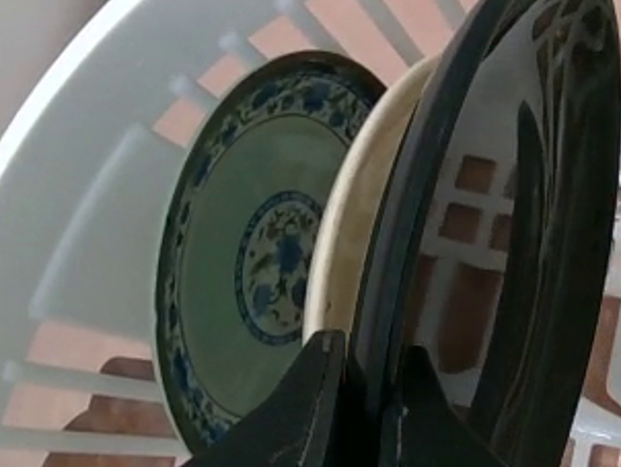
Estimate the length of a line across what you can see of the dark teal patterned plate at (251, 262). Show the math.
Real span: about 12.3 cm
Edge pixels: (181, 439), (306, 52)
Span in the image = sqrt((306 - 181)^2 + (439 - 52)^2) = 407 px
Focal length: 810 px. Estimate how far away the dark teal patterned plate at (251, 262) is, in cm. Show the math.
Distance from the camera = focal length * real span / span in the image = 810 * 12.3 / 407 = 24.5 cm
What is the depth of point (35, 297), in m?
0.260
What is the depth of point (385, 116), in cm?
20.3
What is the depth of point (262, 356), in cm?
27.1
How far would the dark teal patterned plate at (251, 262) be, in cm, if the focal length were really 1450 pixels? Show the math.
Distance from the camera = focal length * real span / span in the image = 1450 * 12.3 / 407 = 43.8 cm
